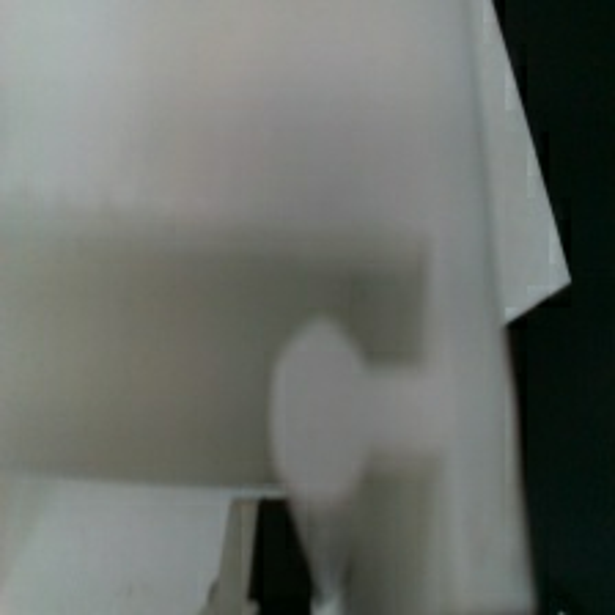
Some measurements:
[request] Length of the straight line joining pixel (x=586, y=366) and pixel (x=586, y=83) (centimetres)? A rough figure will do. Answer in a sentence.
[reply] In the real scene, pixel (x=586, y=366) and pixel (x=586, y=83) are separated by 8 centimetres, point to point.
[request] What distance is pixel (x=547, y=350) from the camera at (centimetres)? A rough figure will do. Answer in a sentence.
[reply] Measured from the camera, pixel (x=547, y=350) is 20 centimetres away.
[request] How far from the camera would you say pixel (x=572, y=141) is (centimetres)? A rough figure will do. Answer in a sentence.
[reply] The estimated depth of pixel (x=572, y=141) from the camera is 21 centimetres.
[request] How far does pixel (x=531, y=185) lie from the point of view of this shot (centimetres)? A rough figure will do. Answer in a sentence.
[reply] Judging by eye, pixel (x=531, y=185) is 20 centimetres from the camera.
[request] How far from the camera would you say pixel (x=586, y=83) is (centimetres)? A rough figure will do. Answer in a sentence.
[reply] From where the picture was taken, pixel (x=586, y=83) is about 21 centimetres away.
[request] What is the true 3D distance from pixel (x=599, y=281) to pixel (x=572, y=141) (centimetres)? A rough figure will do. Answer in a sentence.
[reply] Taking depth into account, pixel (x=599, y=281) and pixel (x=572, y=141) are 4 centimetres apart.
